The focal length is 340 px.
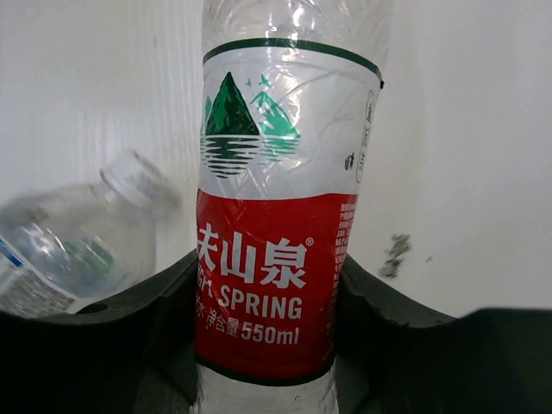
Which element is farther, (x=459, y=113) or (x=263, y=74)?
(x=459, y=113)

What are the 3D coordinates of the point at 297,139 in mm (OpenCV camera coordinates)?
(3, -16, 81)

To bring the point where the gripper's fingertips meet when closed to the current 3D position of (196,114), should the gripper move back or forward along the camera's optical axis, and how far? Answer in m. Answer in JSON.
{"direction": "forward", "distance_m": 0.054}

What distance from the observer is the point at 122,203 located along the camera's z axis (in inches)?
6.27

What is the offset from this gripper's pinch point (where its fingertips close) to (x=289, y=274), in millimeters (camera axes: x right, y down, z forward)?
(7, -2, -66)

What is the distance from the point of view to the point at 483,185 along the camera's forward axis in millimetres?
215

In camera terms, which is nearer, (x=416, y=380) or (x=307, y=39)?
(x=416, y=380)

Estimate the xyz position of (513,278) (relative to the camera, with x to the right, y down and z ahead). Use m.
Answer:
(0.149, 0.048, 0.217)

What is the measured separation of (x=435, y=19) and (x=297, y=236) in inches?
7.94

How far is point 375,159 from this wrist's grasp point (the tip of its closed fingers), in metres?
0.100

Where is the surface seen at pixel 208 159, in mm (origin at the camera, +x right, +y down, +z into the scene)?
(-19, -12, 87)

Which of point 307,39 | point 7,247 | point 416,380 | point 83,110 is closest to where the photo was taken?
point 416,380

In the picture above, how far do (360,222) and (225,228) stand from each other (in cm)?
14.0

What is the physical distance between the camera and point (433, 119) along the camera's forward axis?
21.2 cm

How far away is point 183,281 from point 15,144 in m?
0.178

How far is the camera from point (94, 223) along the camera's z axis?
0.154 metres

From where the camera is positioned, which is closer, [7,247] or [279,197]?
[279,197]

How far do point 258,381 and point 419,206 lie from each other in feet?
0.539

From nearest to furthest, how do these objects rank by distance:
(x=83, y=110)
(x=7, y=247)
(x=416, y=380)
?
(x=416, y=380) → (x=7, y=247) → (x=83, y=110)

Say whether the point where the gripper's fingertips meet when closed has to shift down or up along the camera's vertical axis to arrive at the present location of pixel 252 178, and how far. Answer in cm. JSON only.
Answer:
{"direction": "up", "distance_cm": 2.5}

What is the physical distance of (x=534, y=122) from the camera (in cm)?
21.7

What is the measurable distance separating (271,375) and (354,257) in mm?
136

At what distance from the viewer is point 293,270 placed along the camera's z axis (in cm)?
8.4

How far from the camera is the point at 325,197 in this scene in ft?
0.274

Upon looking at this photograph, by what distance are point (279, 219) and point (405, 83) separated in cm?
17.0

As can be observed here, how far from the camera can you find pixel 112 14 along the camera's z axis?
0.654ft

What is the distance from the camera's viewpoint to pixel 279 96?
0.265 feet
